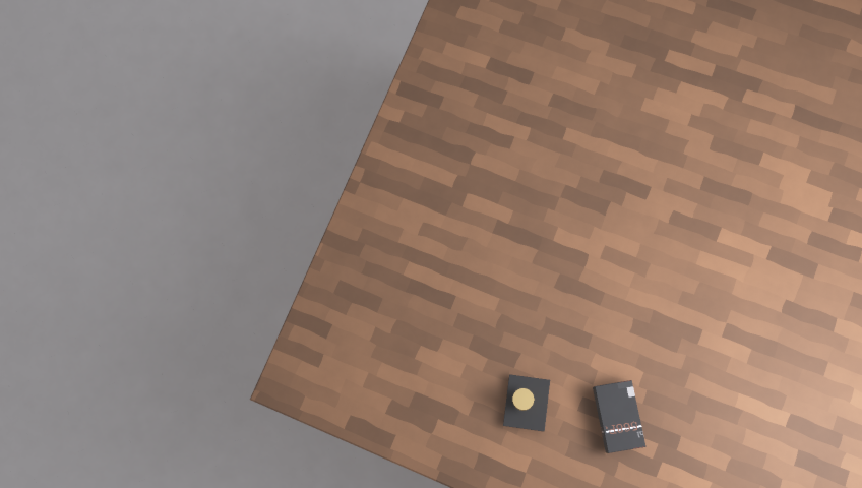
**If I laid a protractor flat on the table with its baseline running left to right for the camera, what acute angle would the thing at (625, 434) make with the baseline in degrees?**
81

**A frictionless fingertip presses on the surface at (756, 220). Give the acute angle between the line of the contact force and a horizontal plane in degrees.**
90

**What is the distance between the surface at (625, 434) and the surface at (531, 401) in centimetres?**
12

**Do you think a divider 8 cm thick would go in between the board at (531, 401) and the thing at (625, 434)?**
No.

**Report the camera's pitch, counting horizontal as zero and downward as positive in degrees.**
77

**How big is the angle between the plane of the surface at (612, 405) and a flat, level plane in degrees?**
0

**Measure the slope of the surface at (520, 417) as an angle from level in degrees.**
0

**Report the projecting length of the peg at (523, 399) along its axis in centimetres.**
3

